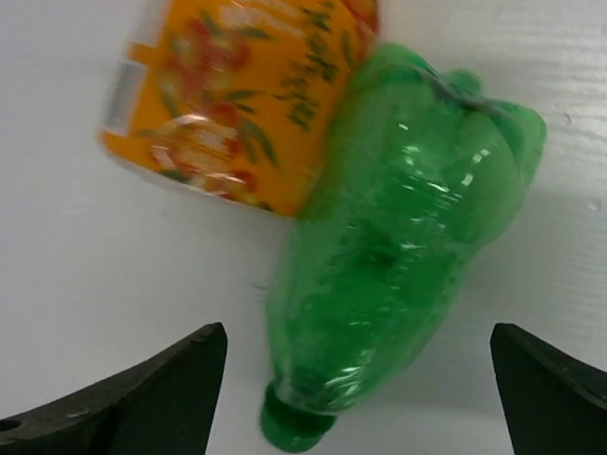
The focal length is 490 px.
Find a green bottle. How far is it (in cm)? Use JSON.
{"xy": [393, 244], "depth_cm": 12.5}
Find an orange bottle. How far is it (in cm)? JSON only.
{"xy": [245, 69], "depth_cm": 12.0}
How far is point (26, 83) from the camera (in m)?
0.212
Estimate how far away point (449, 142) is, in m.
0.117
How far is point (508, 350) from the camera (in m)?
0.131
